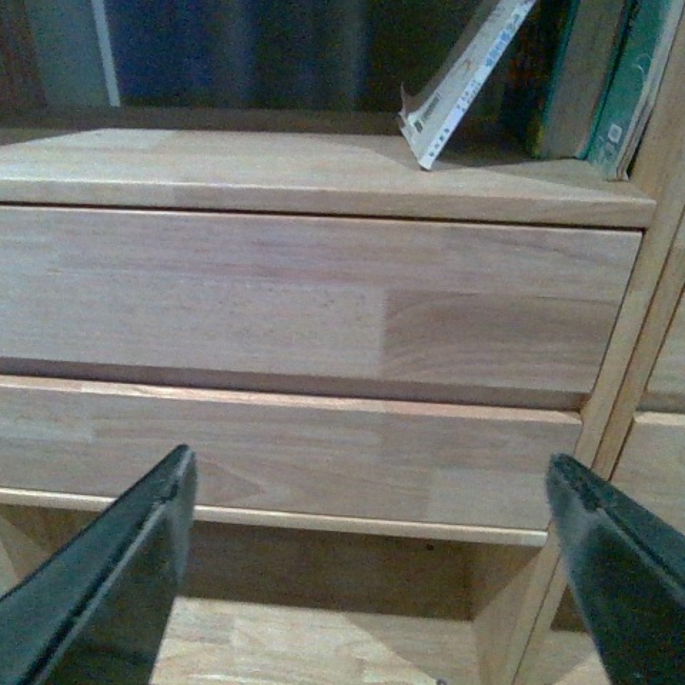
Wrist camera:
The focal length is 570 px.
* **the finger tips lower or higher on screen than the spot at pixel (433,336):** lower
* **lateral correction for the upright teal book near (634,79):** right
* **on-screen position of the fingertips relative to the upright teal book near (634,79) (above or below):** below
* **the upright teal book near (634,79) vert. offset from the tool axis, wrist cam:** up: 3.7 cm
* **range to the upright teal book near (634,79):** 38.0 cm
